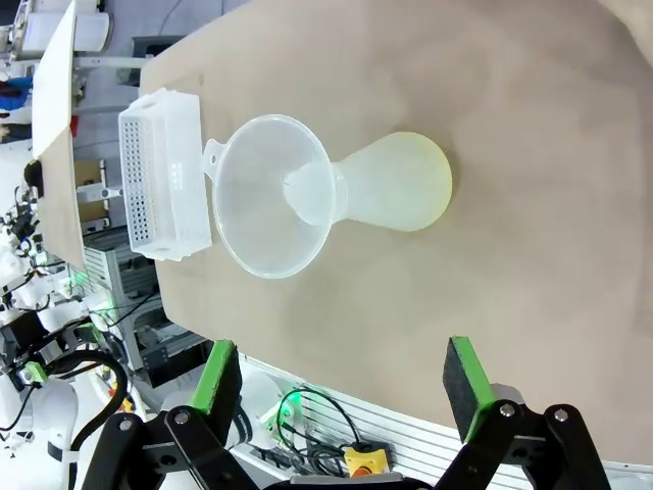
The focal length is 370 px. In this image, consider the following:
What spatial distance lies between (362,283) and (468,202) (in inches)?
6.57

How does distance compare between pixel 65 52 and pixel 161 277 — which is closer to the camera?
pixel 161 277

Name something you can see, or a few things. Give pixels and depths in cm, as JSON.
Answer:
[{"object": "funnel", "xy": [270, 195], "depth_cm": 26.8}]

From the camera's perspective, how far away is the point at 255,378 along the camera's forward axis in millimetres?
823

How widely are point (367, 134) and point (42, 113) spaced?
1910mm

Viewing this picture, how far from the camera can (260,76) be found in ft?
1.578

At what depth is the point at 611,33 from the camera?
0.223 m

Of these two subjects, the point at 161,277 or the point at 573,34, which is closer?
the point at 573,34

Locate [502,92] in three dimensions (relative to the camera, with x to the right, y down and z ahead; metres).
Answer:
(0.166, -0.152, 0.307)

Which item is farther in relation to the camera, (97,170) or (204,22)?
(97,170)

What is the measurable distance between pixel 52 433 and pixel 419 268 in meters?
0.638

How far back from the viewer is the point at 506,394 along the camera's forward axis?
3.90 inches

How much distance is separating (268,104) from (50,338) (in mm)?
432

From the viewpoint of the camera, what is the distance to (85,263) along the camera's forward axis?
49.89 inches

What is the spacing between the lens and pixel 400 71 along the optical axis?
0.364 m

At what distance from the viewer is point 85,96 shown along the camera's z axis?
2967 millimetres

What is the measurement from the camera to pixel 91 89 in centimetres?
283.8

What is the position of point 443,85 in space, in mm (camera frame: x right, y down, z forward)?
(116, -169, 340)
